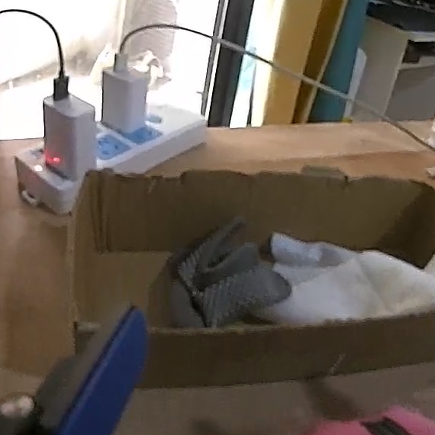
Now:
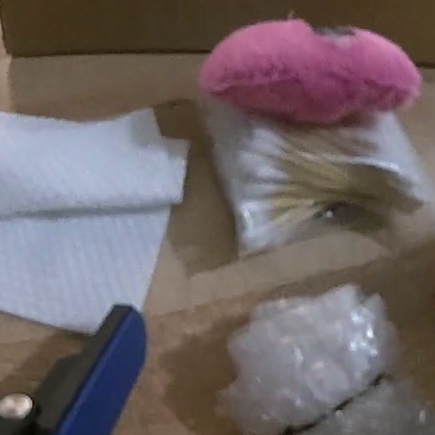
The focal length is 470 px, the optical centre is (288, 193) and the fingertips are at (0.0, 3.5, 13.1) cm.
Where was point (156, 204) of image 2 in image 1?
out of view
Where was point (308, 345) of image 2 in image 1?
out of view
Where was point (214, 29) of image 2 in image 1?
[277, 372]
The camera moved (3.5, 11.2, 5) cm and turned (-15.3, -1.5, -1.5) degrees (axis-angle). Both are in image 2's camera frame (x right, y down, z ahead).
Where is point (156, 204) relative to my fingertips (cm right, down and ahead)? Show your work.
Same point in image 1: out of view, so can't triangulate
Depth ~ 15.9 cm
Right of the camera = (x - centre x) * depth / focal length = (156 - 288) * 15.9 / 470 = -4.5 cm
Down from the camera = (y - centre y) * depth / focal length = (204 - 193) * 15.9 / 470 = 0.4 cm
From the fingertips = (right, down, depth) - fingertips = (-4.5, 0.4, 15.9) - (0.0, 3.5, 13.1) = (-4.5, -3.1, 2.8) cm
Between the fingers? no
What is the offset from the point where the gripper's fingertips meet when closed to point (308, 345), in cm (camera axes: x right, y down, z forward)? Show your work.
Same point in image 1: out of view, so can't triangulate
Depth ~ 11.0 cm
Right of the camera = (x - centre x) * depth / focal length = (308 - 288) * 11.0 / 470 = 0.5 cm
Down from the camera = (y - centre y) * depth / focal length = (345 - 193) * 11.0 / 470 = 3.6 cm
From the fingertips = (right, down, depth) - fingertips = (0.5, 3.6, 11.0) - (0.0, 3.5, 13.1) = (0.5, 0.1, -2.1) cm
Between the fingers? yes
